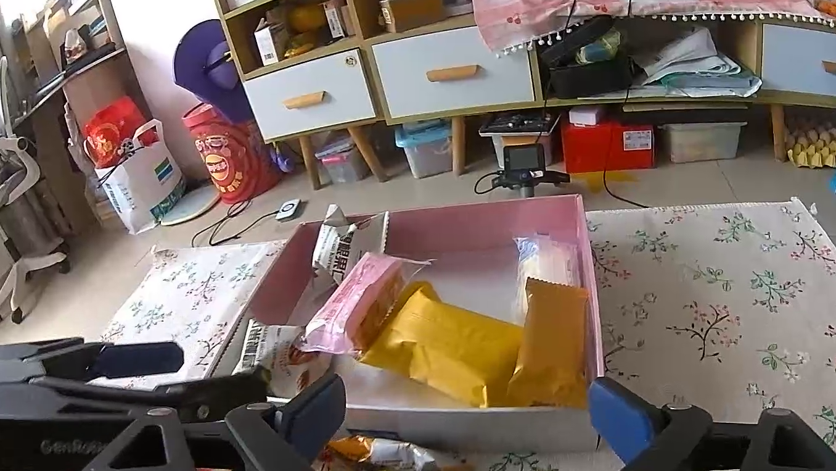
With the gripper camera view in mind, would the orange-gold packet located at 551,364 be narrower than 5 cm?
[1] No
[2] Yes
=> 2
does moving the yellow packet located at 465,353 to the box located at 421,7 mean bringing it closer to the camera or farther from the camera?
[1] farther
[2] closer
=> 1
To get the yellow packet located at 465,353 to the box located at 421,7, which way does it have to go in the frame: down or up?
[1] up
[2] down
=> 1
